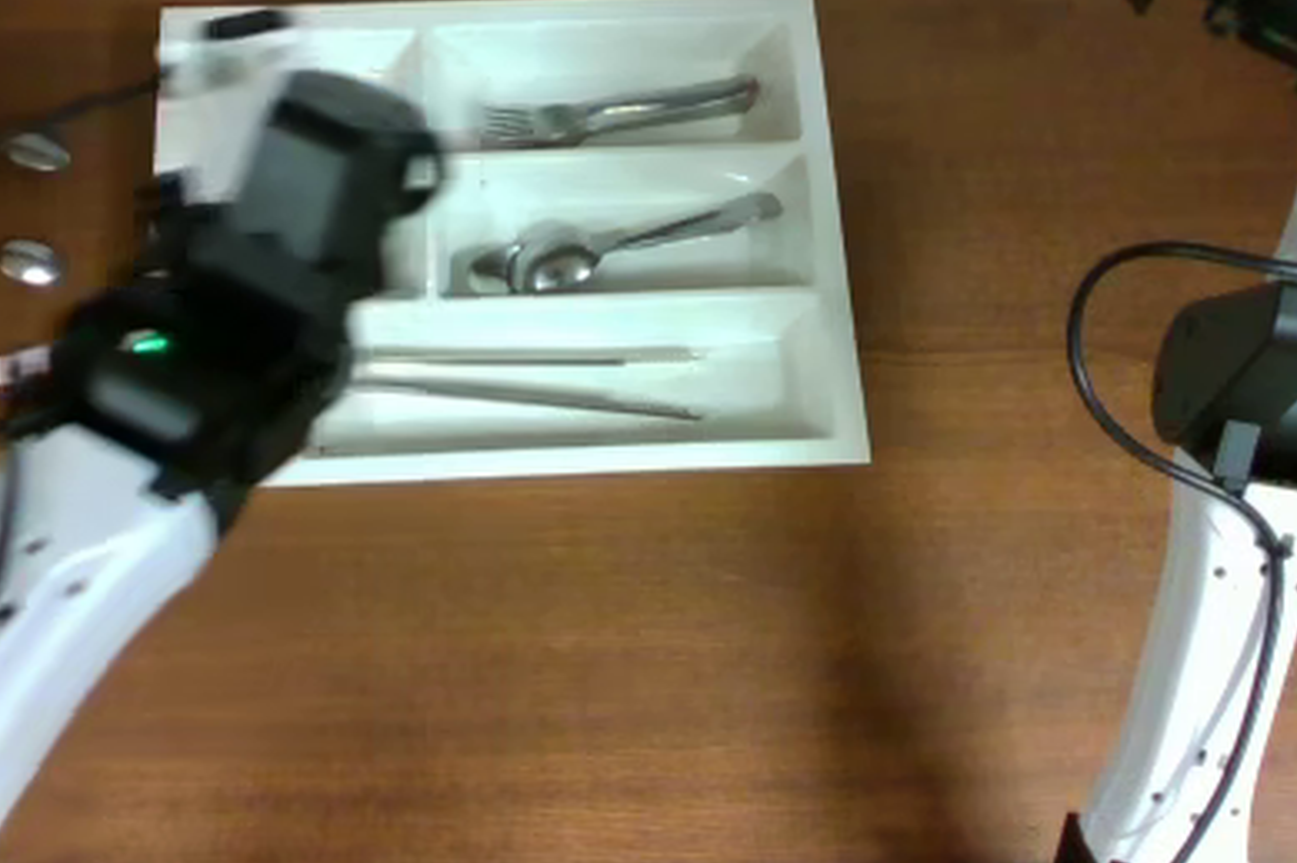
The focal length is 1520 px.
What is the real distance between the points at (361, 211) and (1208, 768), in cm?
44.7
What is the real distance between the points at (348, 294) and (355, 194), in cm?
4.0
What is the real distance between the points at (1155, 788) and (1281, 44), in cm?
37.2
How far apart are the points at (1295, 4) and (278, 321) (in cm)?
53.3
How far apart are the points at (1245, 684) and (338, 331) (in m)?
0.421
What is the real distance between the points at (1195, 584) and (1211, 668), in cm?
3.7
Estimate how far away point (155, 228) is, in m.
0.642
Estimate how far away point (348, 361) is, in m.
0.570
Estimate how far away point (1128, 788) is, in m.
0.687
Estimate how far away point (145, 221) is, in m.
0.640
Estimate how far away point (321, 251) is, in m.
0.532
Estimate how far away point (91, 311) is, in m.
0.516
